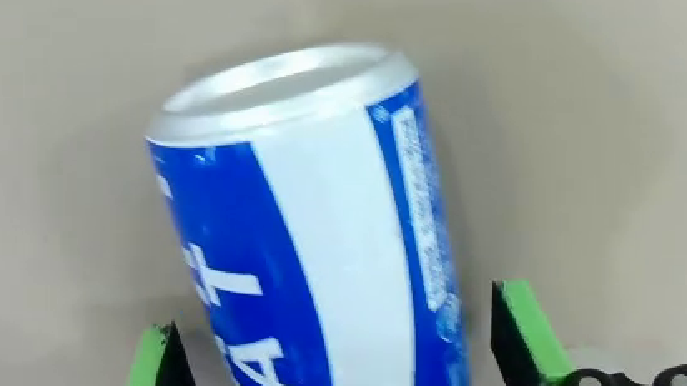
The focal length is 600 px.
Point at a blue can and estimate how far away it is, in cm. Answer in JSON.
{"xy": [295, 157], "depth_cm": 9.2}
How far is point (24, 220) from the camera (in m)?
0.15
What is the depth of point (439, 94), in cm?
14.8
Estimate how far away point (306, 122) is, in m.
0.09
